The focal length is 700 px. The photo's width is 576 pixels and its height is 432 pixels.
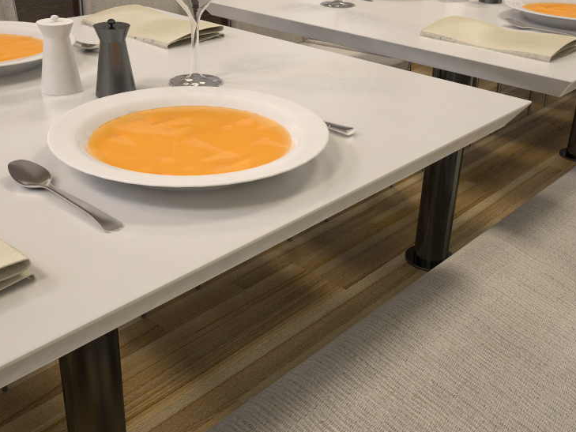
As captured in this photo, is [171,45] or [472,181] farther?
[472,181]

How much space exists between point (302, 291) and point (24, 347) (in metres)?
1.46

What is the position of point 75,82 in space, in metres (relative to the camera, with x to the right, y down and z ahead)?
(-0.31, -0.19, 1.00)

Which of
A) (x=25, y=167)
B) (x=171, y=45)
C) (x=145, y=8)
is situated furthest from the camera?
(x=145, y=8)

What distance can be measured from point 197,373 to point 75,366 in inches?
20.2

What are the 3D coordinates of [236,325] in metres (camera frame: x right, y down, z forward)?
(-0.13, 0.28, 1.79)

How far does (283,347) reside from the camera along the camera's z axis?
1.72 metres

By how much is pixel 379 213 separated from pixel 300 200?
5.49 feet

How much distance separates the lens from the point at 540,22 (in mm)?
1553

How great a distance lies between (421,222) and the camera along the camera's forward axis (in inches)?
80.1

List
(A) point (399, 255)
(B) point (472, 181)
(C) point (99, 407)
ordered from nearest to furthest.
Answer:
(C) point (99, 407)
(A) point (399, 255)
(B) point (472, 181)

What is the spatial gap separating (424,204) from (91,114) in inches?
52.1

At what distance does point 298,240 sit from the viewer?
2.19 metres

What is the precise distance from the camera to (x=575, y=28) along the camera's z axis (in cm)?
151

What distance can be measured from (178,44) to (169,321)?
2.58 ft

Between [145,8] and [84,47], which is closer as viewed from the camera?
[84,47]

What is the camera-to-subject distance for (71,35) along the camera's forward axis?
3.88 feet

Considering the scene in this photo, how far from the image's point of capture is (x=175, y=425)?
4.86ft

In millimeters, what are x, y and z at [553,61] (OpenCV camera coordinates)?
(484, -282, 1268)

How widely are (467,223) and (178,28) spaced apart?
1.36m

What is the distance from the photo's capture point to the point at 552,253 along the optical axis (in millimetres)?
1163

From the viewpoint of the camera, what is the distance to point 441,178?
1.94 meters

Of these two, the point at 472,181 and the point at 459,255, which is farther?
the point at 472,181
